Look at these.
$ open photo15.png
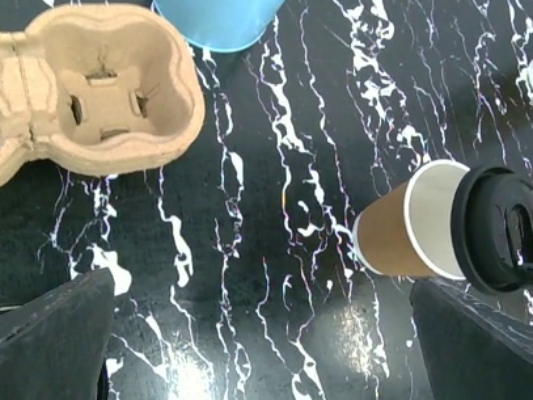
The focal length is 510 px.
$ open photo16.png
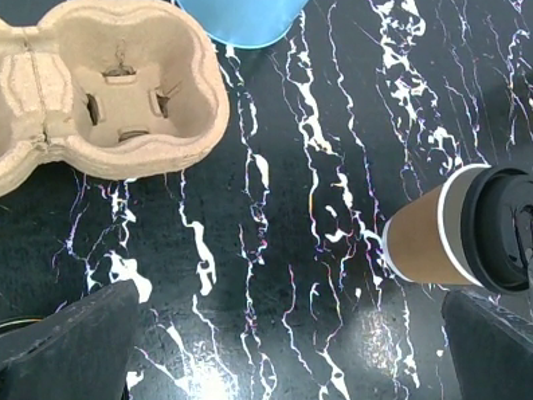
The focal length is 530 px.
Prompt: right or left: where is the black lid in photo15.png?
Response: Right

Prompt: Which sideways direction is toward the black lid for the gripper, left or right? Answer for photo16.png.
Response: Right

